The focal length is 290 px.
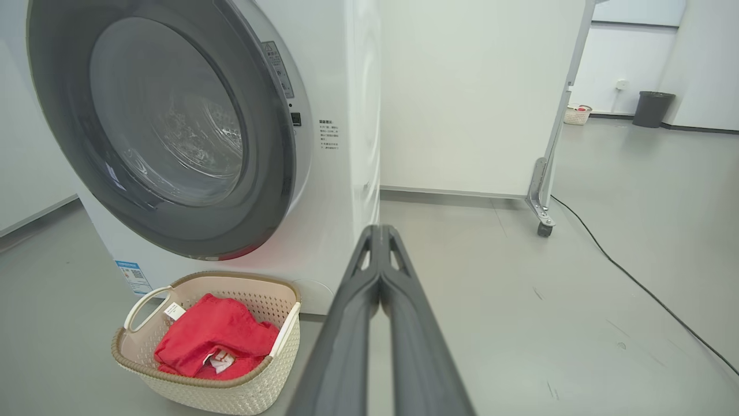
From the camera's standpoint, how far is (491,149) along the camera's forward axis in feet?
3.20

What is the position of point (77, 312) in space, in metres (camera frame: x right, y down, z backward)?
(-0.713, 0.203, -0.659)

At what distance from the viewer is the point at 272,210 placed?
403mm

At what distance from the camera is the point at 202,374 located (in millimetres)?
470

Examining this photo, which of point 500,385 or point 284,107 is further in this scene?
point 500,385

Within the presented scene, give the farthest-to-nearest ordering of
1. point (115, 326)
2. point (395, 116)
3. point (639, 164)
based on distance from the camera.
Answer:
1. point (639, 164)
2. point (395, 116)
3. point (115, 326)

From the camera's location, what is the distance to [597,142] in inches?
81.04

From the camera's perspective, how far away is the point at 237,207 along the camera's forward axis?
0.43 m

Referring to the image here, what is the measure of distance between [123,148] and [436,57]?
2.756 feet

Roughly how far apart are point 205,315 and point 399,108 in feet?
2.71

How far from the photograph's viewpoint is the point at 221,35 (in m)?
0.32

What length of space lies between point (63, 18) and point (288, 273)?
1.629ft

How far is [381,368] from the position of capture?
55.0 centimetres

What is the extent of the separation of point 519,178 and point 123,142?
1119 millimetres

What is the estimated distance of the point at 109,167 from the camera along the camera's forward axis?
485 millimetres

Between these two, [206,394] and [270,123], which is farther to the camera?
[206,394]

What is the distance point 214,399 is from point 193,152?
1.395 feet

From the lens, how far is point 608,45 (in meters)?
2.64

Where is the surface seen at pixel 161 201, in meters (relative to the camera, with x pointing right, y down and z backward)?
(-0.363, -0.051, -0.488)

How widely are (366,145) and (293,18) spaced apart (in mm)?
258

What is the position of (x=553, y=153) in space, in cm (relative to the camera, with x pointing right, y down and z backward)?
(63.9, -26.5, -95.4)

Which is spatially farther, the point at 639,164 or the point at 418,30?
the point at 639,164

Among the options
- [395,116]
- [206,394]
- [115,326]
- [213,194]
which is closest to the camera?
[206,394]
